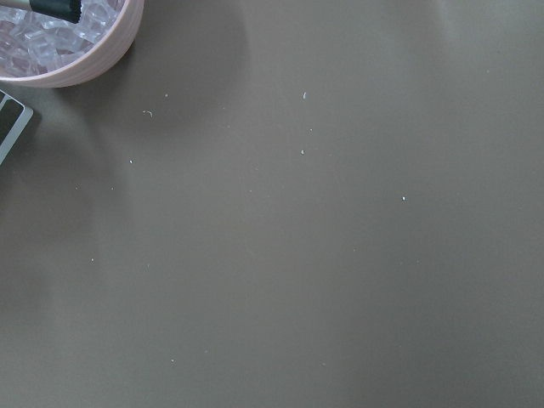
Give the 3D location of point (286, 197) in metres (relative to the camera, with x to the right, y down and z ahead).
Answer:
(0.014, -0.009, 0.409)

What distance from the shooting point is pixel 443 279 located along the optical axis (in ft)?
1.309

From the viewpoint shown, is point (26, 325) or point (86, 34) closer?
point (86, 34)

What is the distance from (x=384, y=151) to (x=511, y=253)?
163mm

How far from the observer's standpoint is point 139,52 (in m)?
0.422

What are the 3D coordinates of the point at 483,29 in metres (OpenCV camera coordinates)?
(0.219, -0.184, 0.409)

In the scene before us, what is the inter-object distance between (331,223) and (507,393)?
243 millimetres

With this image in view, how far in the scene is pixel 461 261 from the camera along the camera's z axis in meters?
0.399

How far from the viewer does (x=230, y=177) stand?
0.412m

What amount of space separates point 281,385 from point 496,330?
0.730 ft

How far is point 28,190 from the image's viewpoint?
420mm

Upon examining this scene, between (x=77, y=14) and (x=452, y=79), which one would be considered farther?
(x=452, y=79)

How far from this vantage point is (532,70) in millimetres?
405

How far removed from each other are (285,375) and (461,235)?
8.97 inches

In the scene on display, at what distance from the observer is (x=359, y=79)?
41.2 centimetres

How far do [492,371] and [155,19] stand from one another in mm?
502

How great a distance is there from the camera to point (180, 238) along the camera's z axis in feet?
1.351

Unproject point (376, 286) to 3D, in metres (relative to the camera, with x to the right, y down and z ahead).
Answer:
(0.105, 0.082, 0.401)

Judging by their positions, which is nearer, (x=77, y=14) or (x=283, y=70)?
(x=77, y=14)

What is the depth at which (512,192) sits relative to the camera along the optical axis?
15.75 inches

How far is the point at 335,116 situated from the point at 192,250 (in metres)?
0.204
